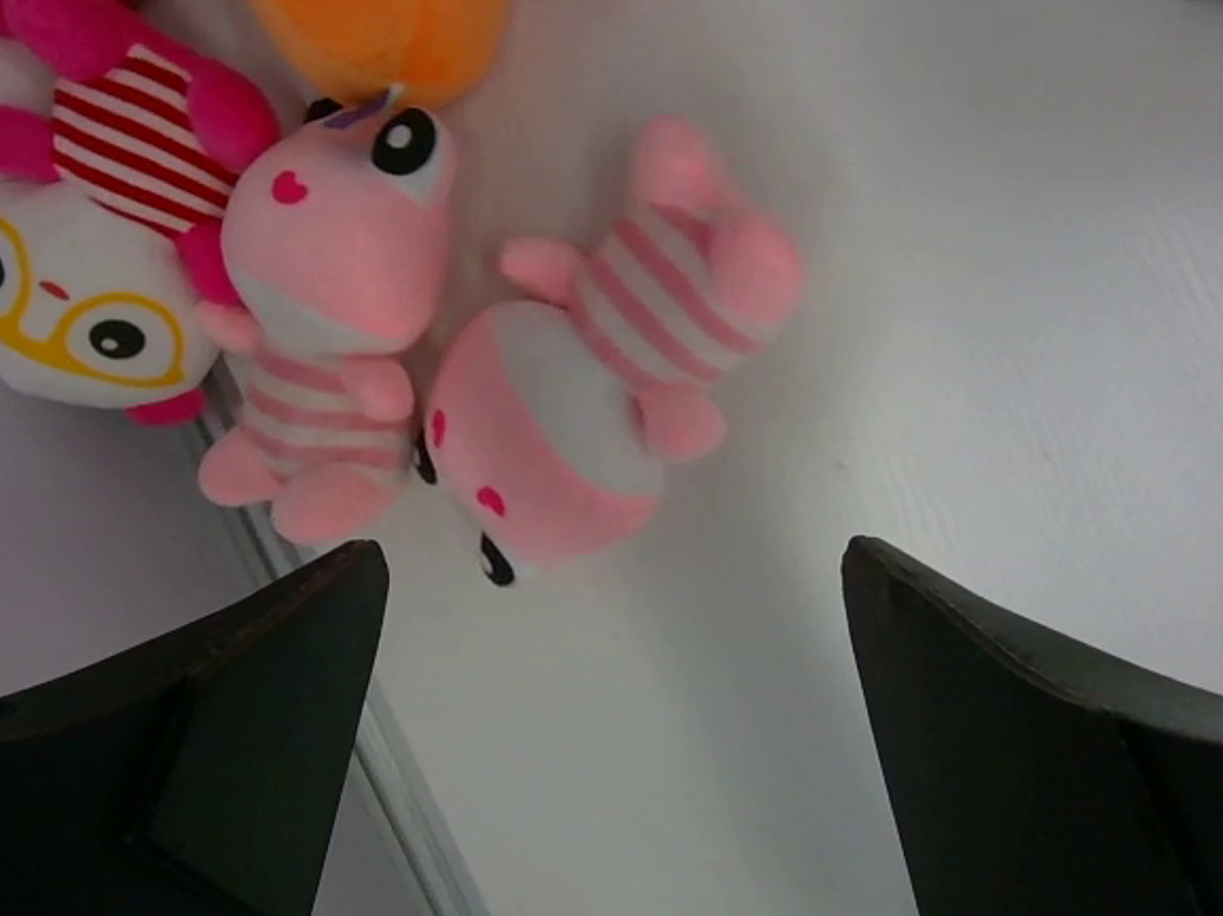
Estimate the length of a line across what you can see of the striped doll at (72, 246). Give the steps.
True size ≈ 17.5 cm
Edges: (31, 394), (137, 15)
Size in pixels = √((137 − 31)² + (394 − 15)²) = 394 px
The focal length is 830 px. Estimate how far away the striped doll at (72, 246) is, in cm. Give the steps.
Depth = focal length × true size / size in pixels = 830 × 17.5 / 394 = 36.9 cm
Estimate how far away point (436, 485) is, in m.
0.418
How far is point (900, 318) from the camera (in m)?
0.356
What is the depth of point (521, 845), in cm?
44.4
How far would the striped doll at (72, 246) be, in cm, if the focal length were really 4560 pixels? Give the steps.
Depth = focal length × true size / size in pixels = 4560 × 17.5 / 394 = 202.5 cm
